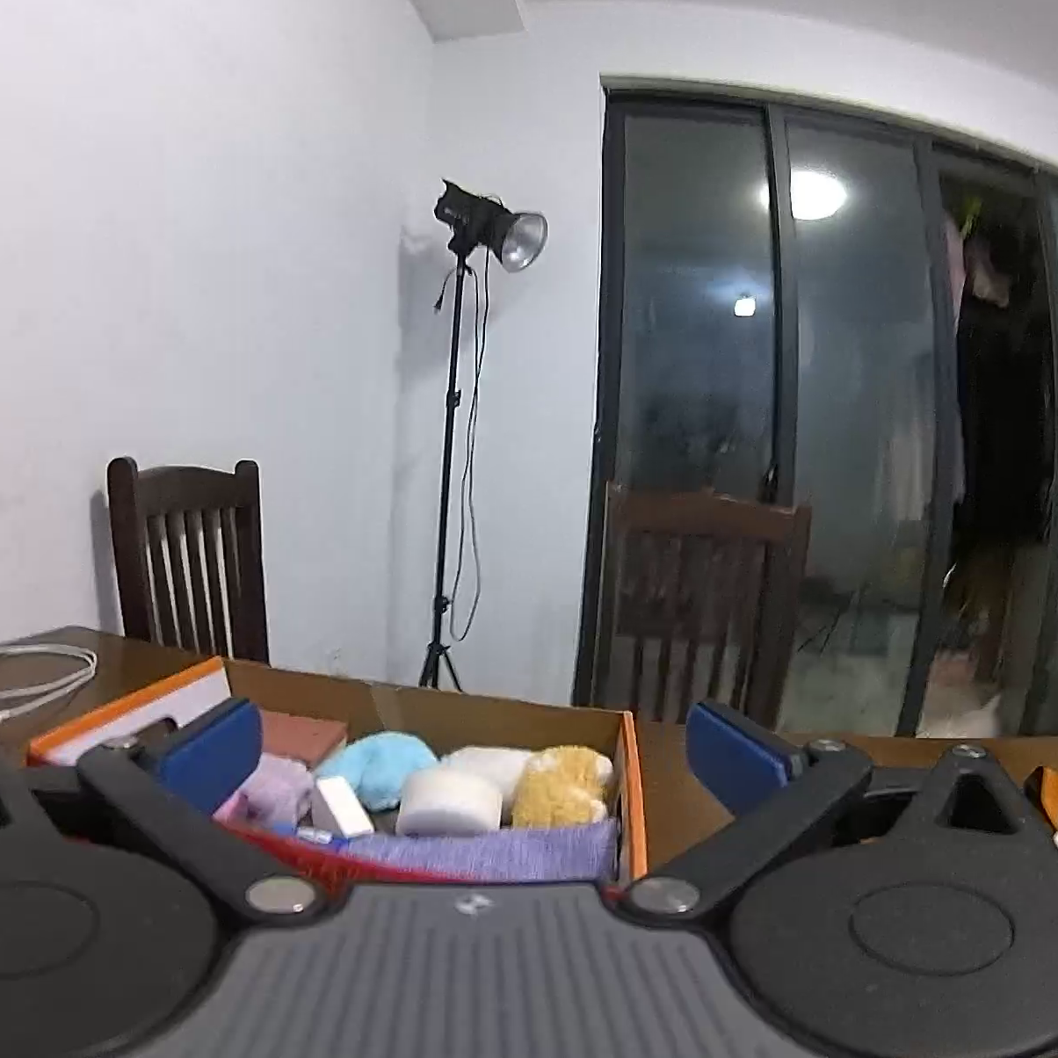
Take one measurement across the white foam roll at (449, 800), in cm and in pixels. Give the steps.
Real span ≈ 5.6 cm
Endpoints: (401, 800), (502, 800)
Span in the image = 502 − 401 = 101 px
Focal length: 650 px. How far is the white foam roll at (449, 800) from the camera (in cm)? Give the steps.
Distance from the camera = focal length × real span / span in the image = 650 × 5.6 / 101 = 36.0 cm
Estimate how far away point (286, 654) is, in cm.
146.0
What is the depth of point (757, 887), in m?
0.054
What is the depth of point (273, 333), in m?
1.264
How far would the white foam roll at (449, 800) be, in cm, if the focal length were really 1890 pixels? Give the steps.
Distance from the camera = focal length × real span / span in the image = 1890 × 5.6 / 101 = 104.8 cm
